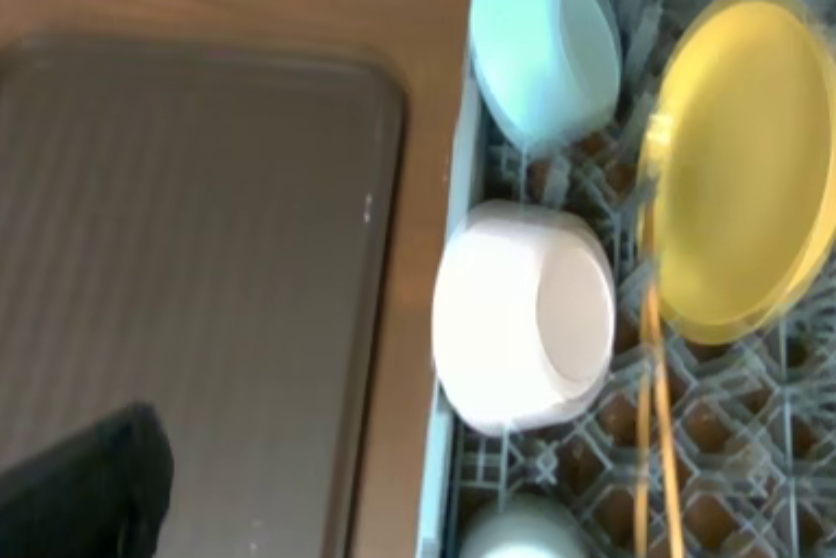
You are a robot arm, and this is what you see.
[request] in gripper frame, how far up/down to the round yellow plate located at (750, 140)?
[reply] The gripper should go 6.2 centimeters down.
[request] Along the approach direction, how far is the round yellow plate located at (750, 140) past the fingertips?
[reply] Close to 30.7 centimeters.
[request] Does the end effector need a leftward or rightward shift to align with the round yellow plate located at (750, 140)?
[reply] Right, no doubt.
